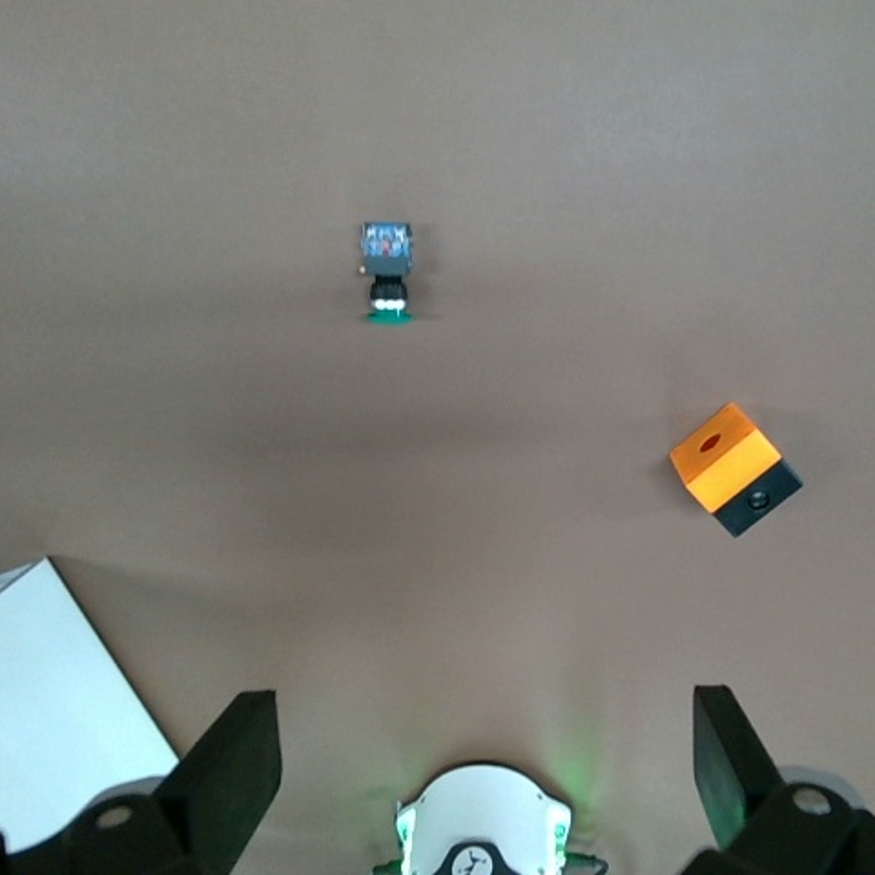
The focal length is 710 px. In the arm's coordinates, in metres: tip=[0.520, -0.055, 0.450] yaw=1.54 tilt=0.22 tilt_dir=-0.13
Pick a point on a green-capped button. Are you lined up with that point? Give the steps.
Green-capped button: at (383, 276)
Spot straight below the gripper: (526, 336)
Gap right in the image ≈ -0.112 m
Gap up in the image ≈ 0.053 m
Image right, in the arm's axes = (cos(yaw), sin(yaw)) = (cos(1.54), sin(1.54)) = (0.031, 1.000)
Image up, in the arm's axes = (-sin(yaw), cos(yaw)) = (-1.000, 0.031)
Move = gap right * image right + gap up * image up = -0.112 * (0.031, 1.000) + 0.053 * (-1.000, 0.031) = (-0.056, -0.110) m
Goal = tip + move = (0.520, -0.055) + (-0.056, -0.110) = (0.464, -0.165) m
Length of the move = sqrt((-0.056)^2 + (-0.110)^2) = 0.123 m
Lined up (within 0.02 m)? 0.123 >= 0.02, so no
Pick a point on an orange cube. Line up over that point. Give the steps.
Orange cube: at (735, 467)
Spot straight below the gripper: (526, 336)
Gap right in the image ≈ 0.165 m
Gap up in the image ≈ -0.091 m
Image right, in the arm's axes = (cos(yaw), sin(yaw)) = (cos(1.54), sin(1.54)) = (0.031, 1.000)
Image up, in the arm's axes = (-sin(yaw), cos(yaw)) = (-1.000, 0.031)
Move = gap right * image right + gap up * image up = 0.165 * (0.031, 1.000) + (-0.091) * (-1.000, 0.031) = (0.096, 0.162) m
Goal = tip + move = (0.520, -0.055) + (0.096, 0.162) = (0.616, 0.107) m
Length of the move = sqrt(0.096^2 + 0.162^2) = 0.188 m
Lined up already (within 0.02 m)? 0.188 >= 0.02, so no
